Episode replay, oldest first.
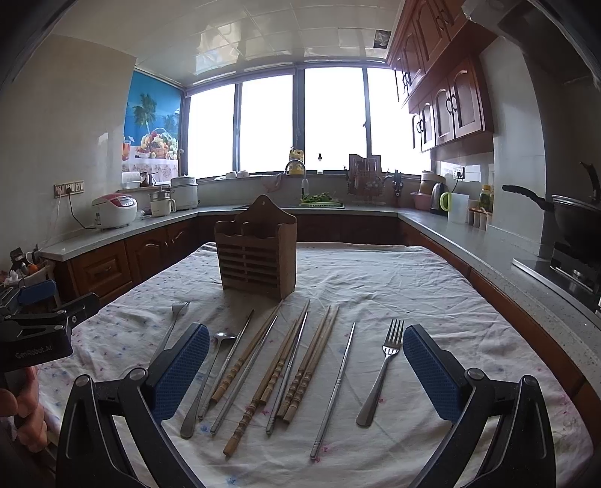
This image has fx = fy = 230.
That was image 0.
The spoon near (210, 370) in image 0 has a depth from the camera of 23.7 centimetres.
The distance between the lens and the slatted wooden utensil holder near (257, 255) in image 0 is 39.9 centimetres.
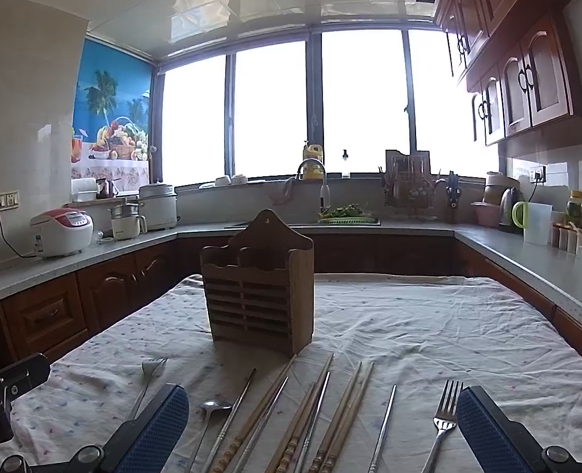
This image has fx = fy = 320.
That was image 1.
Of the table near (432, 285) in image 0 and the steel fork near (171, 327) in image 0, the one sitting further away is the table.
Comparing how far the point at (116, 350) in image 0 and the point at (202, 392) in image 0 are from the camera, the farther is the point at (116, 350) in image 0.
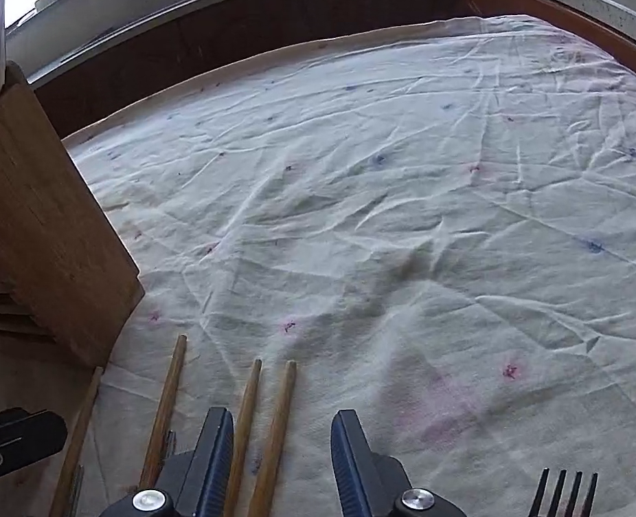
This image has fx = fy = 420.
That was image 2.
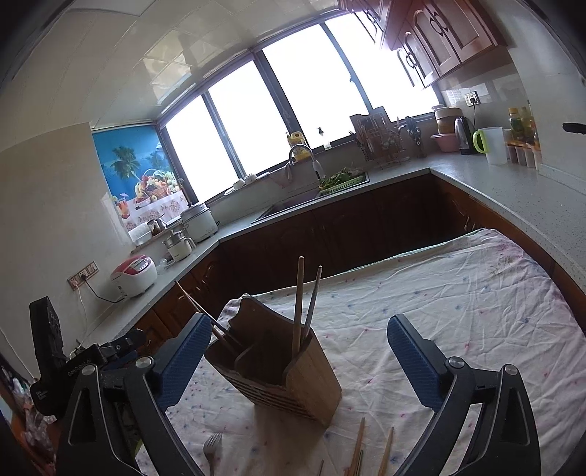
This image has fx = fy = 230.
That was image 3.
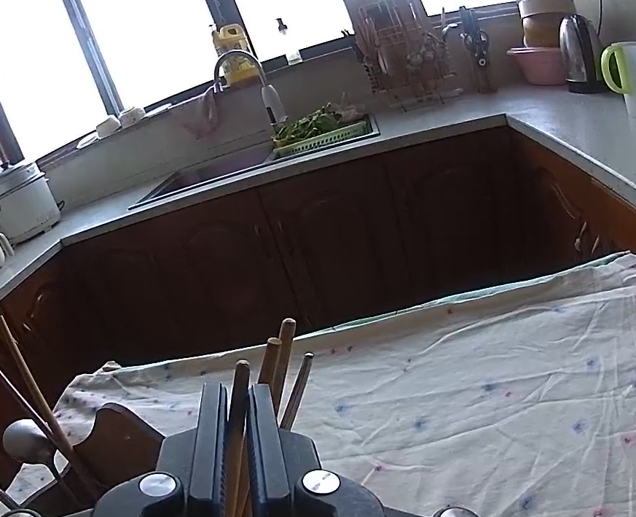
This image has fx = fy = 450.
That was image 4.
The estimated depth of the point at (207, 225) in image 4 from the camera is 126.9 centimetres.
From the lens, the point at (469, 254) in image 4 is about 123.7 centimetres away.
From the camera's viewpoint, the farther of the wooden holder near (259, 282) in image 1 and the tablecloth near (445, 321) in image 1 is the tablecloth.
